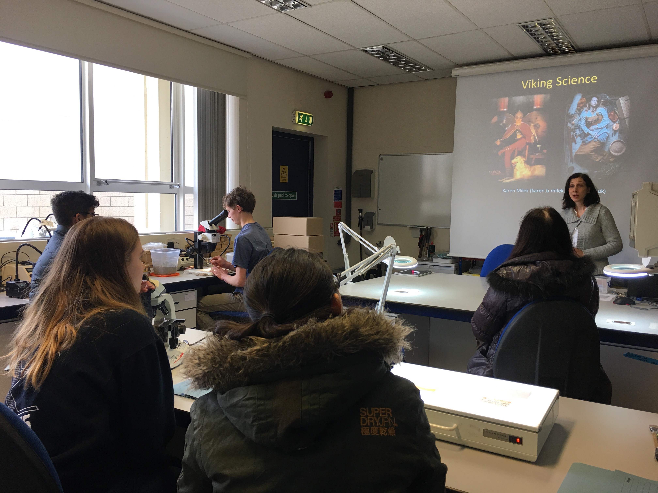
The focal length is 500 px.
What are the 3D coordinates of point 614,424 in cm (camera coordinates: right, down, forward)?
(80, 50, 140)

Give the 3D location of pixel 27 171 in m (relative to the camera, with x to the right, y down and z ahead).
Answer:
(-2.17, -0.54, 3.60)

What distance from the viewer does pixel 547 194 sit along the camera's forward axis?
4.88 metres

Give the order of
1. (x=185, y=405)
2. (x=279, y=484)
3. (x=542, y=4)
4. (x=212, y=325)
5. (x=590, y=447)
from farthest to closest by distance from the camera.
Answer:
(x=542, y=4) > (x=185, y=405) > (x=590, y=447) > (x=212, y=325) > (x=279, y=484)

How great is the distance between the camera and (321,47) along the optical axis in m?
4.69

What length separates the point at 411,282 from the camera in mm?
3529

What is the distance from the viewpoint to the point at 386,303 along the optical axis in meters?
2.93

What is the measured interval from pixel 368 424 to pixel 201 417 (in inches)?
12.7

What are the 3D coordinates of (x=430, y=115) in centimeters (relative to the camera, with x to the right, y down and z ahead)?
(118, -152, 584)

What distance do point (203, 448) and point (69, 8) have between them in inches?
143

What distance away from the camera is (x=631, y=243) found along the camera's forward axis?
210 cm

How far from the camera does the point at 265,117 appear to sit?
5.21 m

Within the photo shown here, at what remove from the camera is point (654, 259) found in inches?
168

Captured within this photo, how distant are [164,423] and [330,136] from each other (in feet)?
17.1

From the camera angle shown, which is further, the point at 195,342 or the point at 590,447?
the point at 195,342

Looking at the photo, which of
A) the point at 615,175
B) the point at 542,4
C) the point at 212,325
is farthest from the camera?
the point at 615,175

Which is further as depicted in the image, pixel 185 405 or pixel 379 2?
pixel 379 2

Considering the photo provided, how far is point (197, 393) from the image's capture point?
1.58m

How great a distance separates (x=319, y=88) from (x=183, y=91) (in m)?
1.78

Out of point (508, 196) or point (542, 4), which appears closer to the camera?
point (542, 4)

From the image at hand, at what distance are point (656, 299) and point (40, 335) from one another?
2989 mm

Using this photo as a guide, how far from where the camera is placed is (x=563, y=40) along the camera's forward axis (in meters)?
4.36

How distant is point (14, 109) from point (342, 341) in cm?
370
